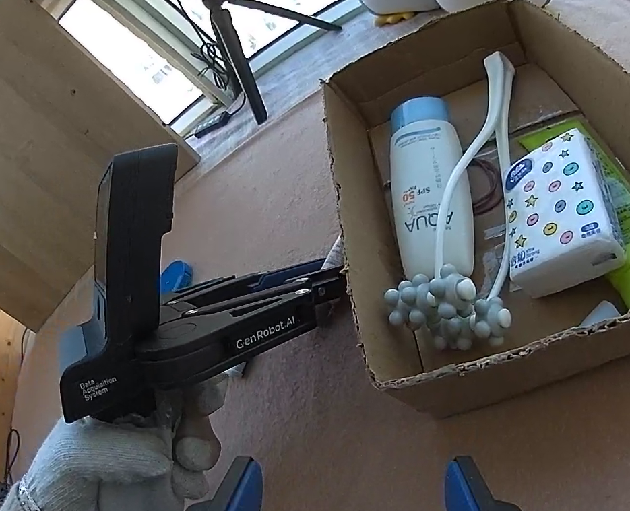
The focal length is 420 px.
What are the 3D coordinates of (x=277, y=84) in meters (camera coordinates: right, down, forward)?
(-0.054, -0.238, 0.538)

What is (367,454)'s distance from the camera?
0.659 ft

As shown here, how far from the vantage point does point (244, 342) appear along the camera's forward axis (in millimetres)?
172

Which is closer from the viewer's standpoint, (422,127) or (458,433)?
(458,433)

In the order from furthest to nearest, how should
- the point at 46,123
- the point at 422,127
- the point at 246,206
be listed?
the point at 46,123 > the point at 246,206 > the point at 422,127

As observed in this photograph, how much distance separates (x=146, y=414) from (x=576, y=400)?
0.205m

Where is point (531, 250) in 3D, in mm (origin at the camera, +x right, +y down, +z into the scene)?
(94, -6, 165)

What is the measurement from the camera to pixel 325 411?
232 mm

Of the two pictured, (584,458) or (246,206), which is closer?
(584,458)

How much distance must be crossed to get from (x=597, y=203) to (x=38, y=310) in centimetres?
87.6

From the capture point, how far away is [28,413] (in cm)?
58.4

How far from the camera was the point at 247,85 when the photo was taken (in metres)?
0.474

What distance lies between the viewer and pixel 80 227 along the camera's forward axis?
595 millimetres

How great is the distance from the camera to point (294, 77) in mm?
523

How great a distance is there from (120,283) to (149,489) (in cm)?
10.7

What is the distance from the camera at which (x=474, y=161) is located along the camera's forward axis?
257mm

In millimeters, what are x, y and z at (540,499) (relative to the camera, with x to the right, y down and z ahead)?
(100, 103, 139)

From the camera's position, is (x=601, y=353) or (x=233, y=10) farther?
(x=233, y=10)

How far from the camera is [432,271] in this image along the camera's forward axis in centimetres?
20.7

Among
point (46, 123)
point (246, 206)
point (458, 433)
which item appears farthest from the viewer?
point (46, 123)

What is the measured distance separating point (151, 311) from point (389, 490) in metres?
0.145

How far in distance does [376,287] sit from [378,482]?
0.331 feet

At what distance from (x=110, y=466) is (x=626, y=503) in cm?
23.3
